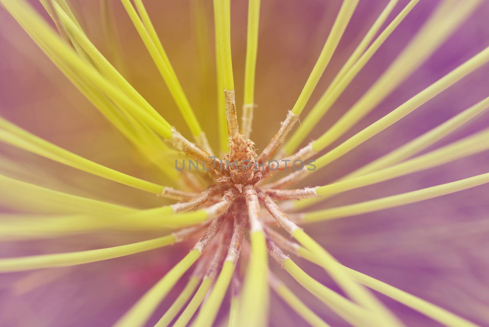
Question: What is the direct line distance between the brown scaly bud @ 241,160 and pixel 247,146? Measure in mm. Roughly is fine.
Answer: Roughly 3 millimeters in a straight line.

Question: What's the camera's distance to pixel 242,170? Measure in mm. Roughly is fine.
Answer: Maybe 77 millimeters.

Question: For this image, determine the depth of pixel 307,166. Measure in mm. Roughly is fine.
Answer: Maybe 82 millimeters.

